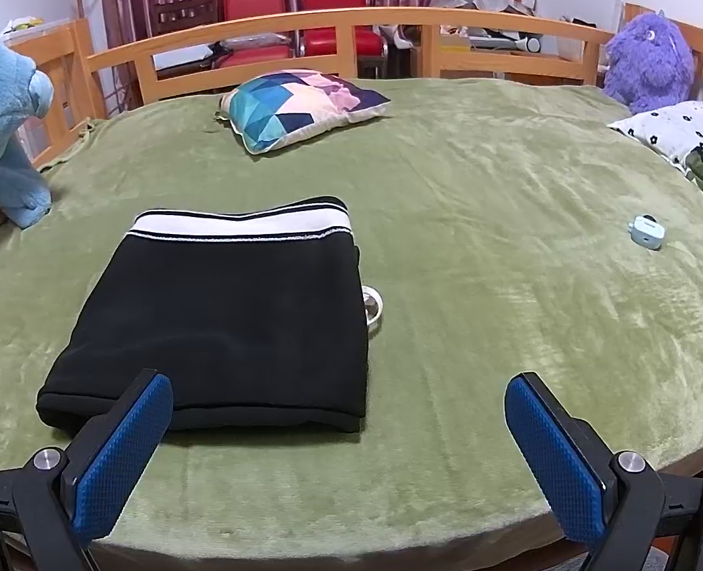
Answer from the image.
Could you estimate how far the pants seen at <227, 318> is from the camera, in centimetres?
38.0 centimetres
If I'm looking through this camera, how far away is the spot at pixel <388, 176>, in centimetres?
69.7 centimetres
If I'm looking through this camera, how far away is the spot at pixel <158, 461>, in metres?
0.310 metres
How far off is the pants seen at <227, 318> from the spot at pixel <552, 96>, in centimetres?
125.0 centimetres
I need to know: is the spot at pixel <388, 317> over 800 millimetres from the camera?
no
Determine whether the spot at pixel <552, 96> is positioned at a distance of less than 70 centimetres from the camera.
no
